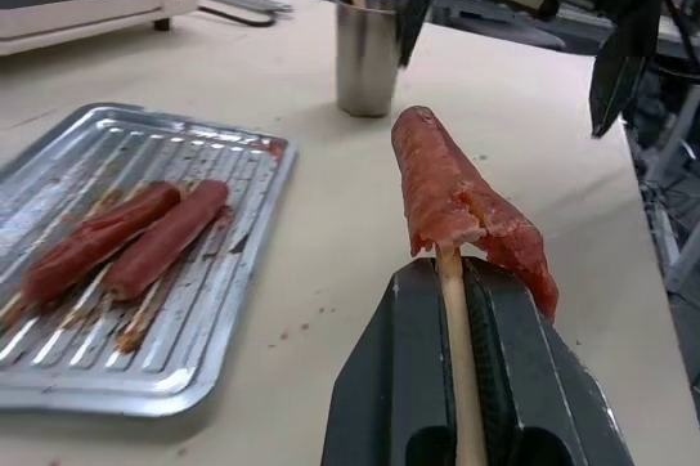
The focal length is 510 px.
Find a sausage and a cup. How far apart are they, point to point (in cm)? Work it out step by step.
Sausage: pixel (158, 247), depth ≈ 22.3 cm
Cup: pixel (367, 41), depth ≈ 39.0 cm
Offset across the image ≈ 17.7 cm
Depth offset = 39.0 - 22.3 = 16.7 cm
Distance = √(offset across the image² + depth offset²) = √(17.7² + 16.7²) = 24.3 cm
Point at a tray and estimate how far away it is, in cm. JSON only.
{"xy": [64, 363], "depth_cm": 18.1}
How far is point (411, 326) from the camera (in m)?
0.070
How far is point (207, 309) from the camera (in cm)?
21.3
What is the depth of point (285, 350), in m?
0.208
